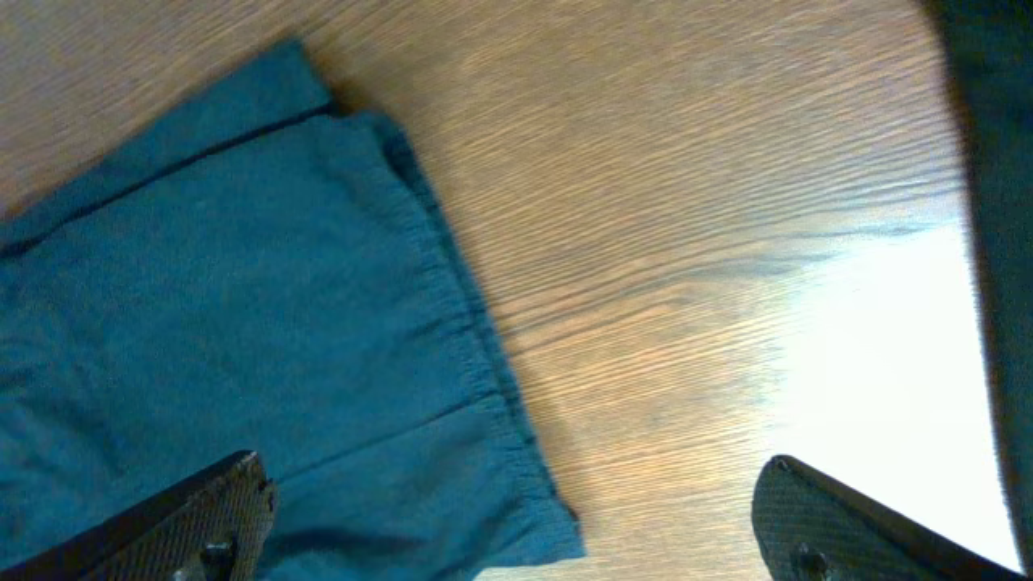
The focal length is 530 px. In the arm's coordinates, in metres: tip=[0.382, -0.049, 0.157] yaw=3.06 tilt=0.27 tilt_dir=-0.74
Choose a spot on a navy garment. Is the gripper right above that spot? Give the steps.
Navy garment: at (242, 305)
Where the gripper would land: (588, 273)
Gap right in the image ≈ -0.195 m
Gap up in the image ≈ -0.030 m
Image right, in the arm's axes = (cos(yaw), sin(yaw)) = (cos(3.06), sin(3.06)) = (-0.997, 0.082)
Image up, in the arm's axes = (-sin(yaw), cos(yaw)) = (-0.082, -0.997)
Move = gap right · image right + gap up · image up = -0.195 · (-0.997, 0.082) + (-0.030) · (-0.082, -0.997) = (0.197, 0.014) m
Target = tip + move = (0.382, -0.049) + (0.197, 0.014) = (0.579, -0.035) m
Length of the move = √(0.197² + 0.014²) = 0.197 m
Lined up (within 0.02 m)? 0.197 ≥ 0.02, so no
